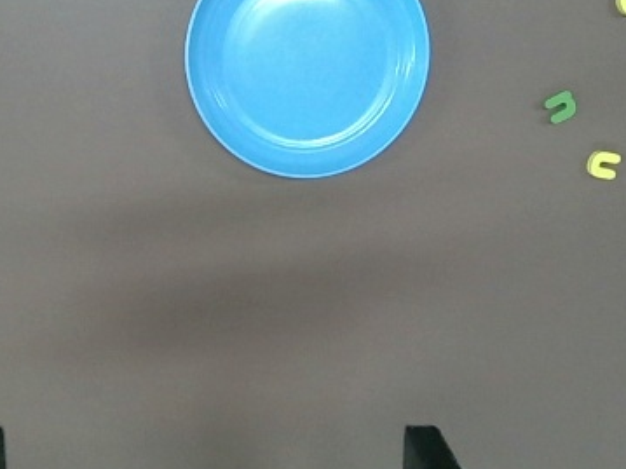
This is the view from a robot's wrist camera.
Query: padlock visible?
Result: No
Query: How far does the blue plate at (307, 54) sit to either side of the jaws? Answer in a sentence. Not visible? Then just say "NOT_FOUND".
Result: Measured sideways from the fingers, the position of the blue plate at (307, 54) is 2.3 inches to the right.
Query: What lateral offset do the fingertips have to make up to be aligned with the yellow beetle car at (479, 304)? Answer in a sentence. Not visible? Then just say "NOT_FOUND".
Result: NOT_FOUND
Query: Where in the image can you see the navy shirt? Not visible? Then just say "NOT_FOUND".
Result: NOT_FOUND
